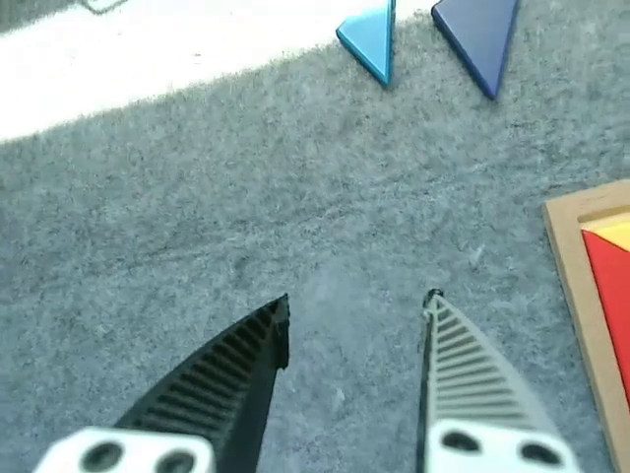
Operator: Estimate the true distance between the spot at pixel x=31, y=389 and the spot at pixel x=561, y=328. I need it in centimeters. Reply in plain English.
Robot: Going straight from the spot at pixel x=31, y=389 to the spot at pixel x=561, y=328 covers 29.1 cm.
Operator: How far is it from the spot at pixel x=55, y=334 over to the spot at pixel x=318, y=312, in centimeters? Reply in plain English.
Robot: The spot at pixel x=55, y=334 and the spot at pixel x=318, y=312 sit about 15.9 cm from each other.
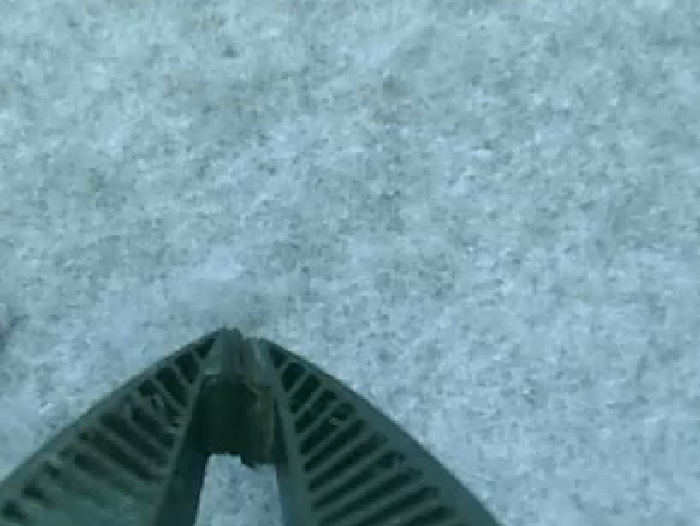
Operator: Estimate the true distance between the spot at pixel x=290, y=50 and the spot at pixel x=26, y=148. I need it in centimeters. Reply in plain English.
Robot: Going straight from the spot at pixel x=290, y=50 to the spot at pixel x=26, y=148 covers 5.2 cm.
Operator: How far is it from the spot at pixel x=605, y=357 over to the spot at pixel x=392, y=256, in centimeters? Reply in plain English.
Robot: The spot at pixel x=605, y=357 and the spot at pixel x=392, y=256 sit about 4.2 cm from each other.
